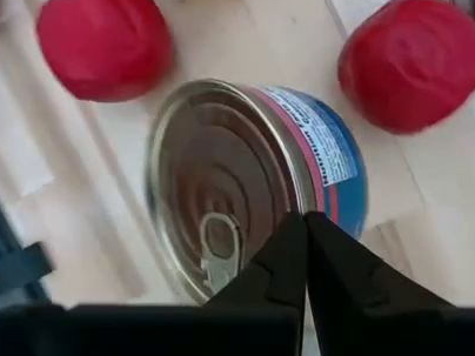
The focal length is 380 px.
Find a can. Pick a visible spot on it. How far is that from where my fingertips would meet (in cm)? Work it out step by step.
Where the fingertips would meet: at (305, 226), depth ≈ 10.9 cm
Can: at (256, 159), depth ≈ 11.7 cm
Ahead = object depth - fingertip depth = 11.7 - 10.9 = 0.8 cm
Right of the fingertips ≈ -1.4 cm
Down from the fingertips ≈ -1.9 cm
Straight-line distance = sqrt(ahead^2 + right^2 + down^2) = sqrt(0.8^2 + (-1.4)^2 + (-1.9)^2) = 2.5 cm
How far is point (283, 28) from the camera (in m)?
0.218
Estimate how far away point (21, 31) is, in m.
0.253
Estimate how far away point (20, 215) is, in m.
0.278
